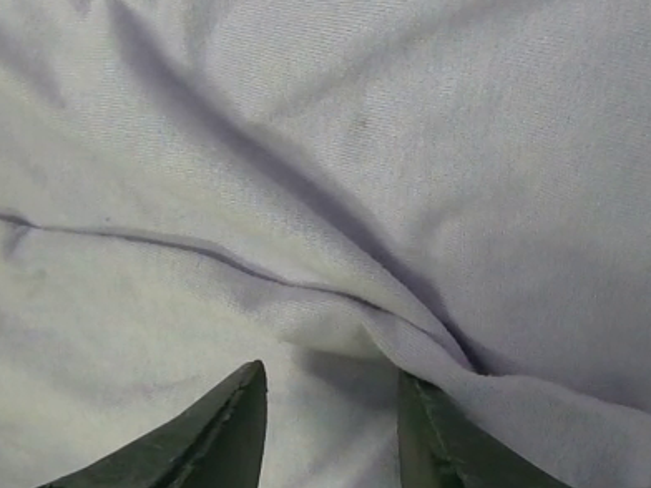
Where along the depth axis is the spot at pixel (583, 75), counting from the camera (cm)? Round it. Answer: The spot at pixel (583, 75) sits about 12 centimeters away.
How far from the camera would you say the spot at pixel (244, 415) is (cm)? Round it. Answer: Roughly 12 centimeters from the viewpoint.
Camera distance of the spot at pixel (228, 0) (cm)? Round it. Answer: It's 15 centimeters away.
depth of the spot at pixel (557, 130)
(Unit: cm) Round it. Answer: Roughly 12 centimeters.
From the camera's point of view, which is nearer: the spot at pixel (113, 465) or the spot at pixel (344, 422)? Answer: Going with the spot at pixel (113, 465).
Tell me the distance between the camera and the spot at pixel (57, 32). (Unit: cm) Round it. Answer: I'd say 17 centimeters.
